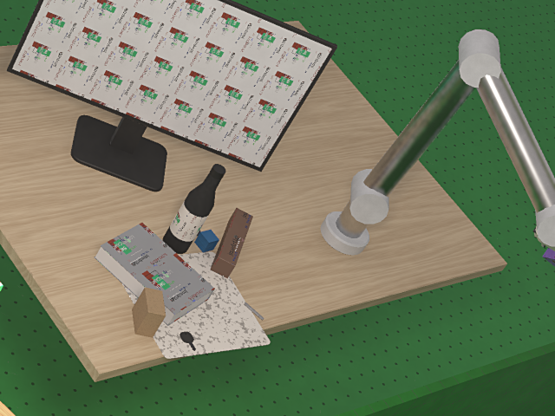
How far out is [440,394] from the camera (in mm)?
3257

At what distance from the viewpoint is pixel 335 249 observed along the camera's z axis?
12.466 feet

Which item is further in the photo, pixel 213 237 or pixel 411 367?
pixel 411 367

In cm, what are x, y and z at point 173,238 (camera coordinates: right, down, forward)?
(-22.4, 6.6, 351.8)

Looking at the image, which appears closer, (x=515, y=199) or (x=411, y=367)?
(x=411, y=367)

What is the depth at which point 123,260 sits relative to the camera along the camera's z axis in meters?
3.385

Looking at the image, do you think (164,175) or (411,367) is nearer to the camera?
(164,175)

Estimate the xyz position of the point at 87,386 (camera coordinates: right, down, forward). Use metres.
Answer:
(-0.468, 0.438, 4.033)

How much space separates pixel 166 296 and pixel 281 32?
2.006 feet

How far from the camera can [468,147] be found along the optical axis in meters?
5.661

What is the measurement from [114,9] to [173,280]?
58.2cm

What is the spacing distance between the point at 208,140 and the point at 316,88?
2.231 ft

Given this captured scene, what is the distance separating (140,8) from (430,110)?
0.670 m

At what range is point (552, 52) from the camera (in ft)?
21.227

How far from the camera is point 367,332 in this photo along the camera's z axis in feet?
15.357

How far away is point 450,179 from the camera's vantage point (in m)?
5.461

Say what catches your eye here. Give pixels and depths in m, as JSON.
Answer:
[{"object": "bottle", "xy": [193, 212], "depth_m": 3.465}, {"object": "box", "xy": [231, 243], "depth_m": 3.578}]

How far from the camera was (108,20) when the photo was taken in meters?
3.464
